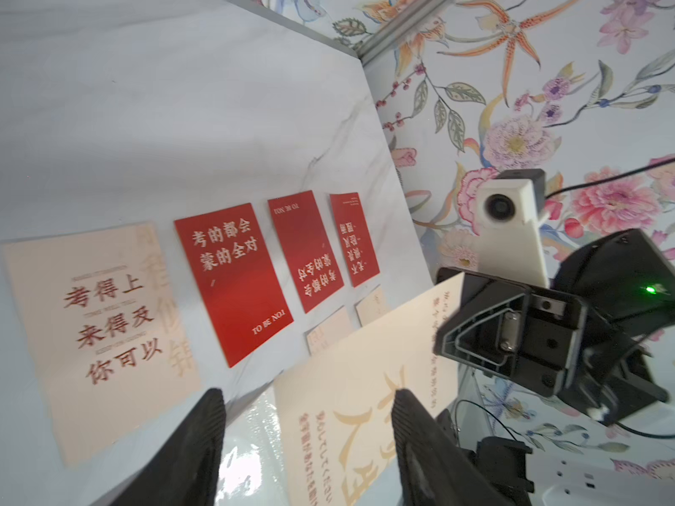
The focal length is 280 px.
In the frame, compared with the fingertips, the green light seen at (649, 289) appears higher.
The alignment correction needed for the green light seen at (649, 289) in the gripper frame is 25 cm right and 3 cm down.
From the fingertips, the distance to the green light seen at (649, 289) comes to 27 cm.
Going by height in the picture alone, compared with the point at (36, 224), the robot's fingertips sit lower.
